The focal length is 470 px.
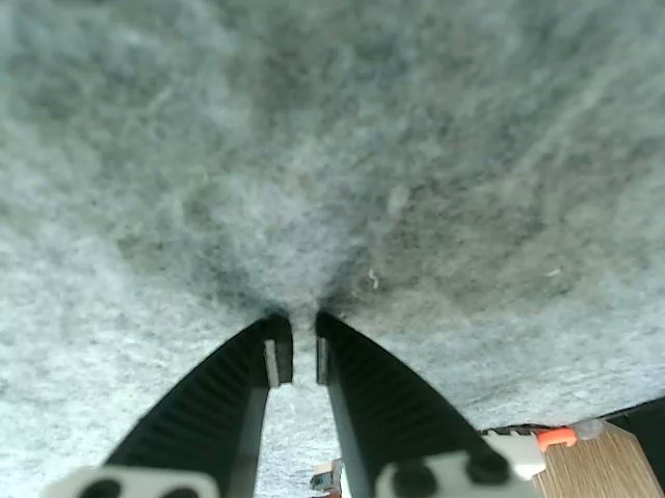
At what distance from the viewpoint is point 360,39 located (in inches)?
2.75

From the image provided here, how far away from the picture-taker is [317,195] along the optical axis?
9.7 cm

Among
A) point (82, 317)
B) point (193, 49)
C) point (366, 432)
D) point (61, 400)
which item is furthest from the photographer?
point (61, 400)

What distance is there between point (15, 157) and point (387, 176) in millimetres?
66

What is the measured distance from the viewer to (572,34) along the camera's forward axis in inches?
2.90

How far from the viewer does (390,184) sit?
0.10 m

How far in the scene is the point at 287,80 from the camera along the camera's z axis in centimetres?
7.4

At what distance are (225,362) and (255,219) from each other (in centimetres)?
3.5

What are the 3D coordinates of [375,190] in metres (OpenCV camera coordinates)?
(0.009, -0.012, 0.098)

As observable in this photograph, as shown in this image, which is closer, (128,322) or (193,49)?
(193,49)

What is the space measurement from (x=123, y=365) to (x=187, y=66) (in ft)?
0.38

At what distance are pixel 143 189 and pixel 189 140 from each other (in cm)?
1.6

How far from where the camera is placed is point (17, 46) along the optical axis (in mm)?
64

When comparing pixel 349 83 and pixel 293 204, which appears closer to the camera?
pixel 349 83

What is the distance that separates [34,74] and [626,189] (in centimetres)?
11.8

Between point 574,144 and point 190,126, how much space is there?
0.241ft

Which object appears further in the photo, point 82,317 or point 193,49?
point 82,317

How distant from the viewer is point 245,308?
0.431 ft

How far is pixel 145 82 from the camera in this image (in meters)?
0.07

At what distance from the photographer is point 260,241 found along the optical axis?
10.7 centimetres

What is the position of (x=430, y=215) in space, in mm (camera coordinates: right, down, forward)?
(23, -8, 107)

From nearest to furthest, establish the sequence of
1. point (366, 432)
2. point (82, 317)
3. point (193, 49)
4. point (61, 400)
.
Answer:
point (193, 49) < point (366, 432) < point (82, 317) < point (61, 400)

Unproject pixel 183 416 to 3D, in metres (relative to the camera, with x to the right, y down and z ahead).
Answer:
(-0.028, 0.032, 0.091)
